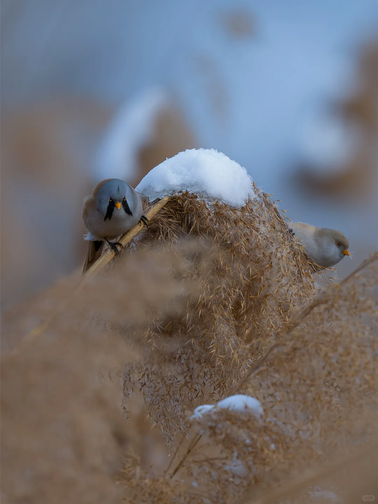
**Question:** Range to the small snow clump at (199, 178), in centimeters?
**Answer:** 53.3 cm

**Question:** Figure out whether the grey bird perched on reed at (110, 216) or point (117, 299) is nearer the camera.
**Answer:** point (117, 299)

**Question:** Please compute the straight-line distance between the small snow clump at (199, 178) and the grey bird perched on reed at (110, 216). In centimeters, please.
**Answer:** 9.5 cm

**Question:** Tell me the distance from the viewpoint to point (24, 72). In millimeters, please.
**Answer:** 558 mm

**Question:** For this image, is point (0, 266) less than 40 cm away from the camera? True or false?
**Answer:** false

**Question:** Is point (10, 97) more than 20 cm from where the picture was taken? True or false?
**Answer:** true

